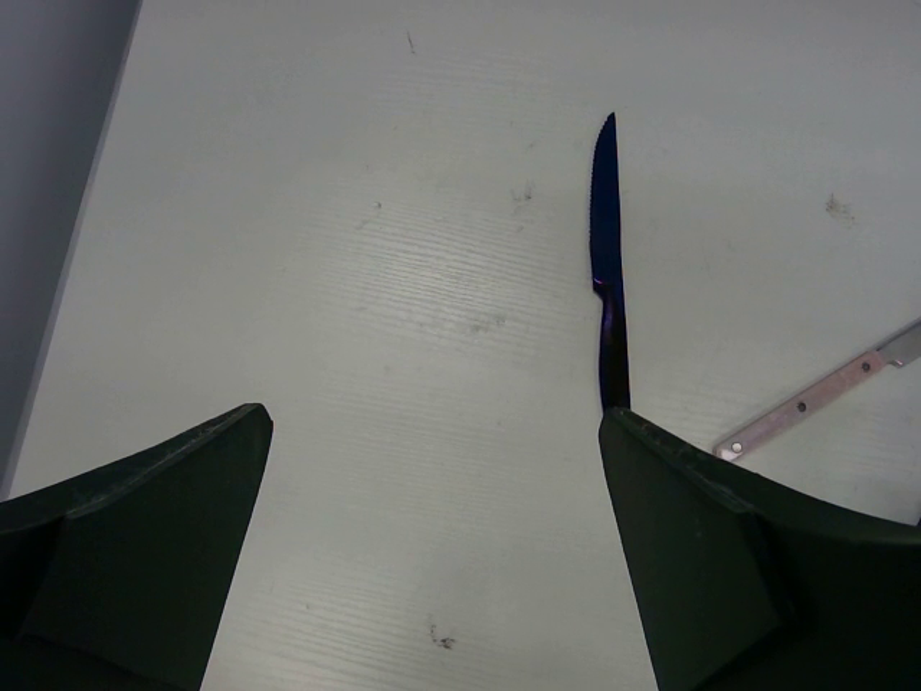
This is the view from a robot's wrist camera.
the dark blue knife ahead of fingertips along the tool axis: 0.222 m
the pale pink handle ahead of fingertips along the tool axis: 0.123 m
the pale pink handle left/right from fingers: Right: 0.246 m
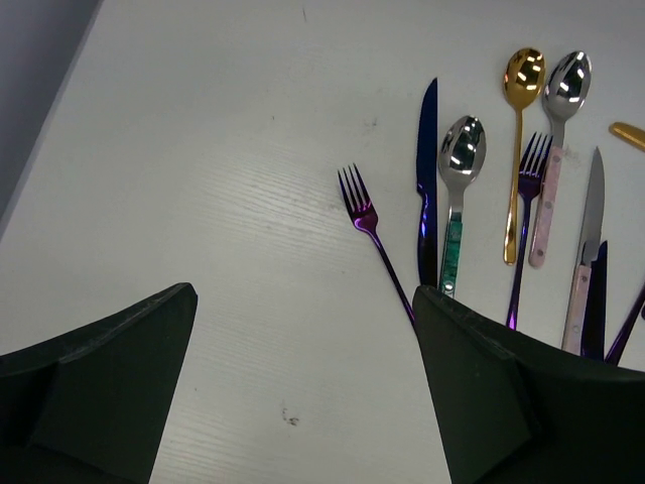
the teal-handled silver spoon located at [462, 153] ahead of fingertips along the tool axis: 0.204 m
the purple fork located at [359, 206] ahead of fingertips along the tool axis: 0.173 m
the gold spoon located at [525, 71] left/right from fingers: Right: 0.198 m
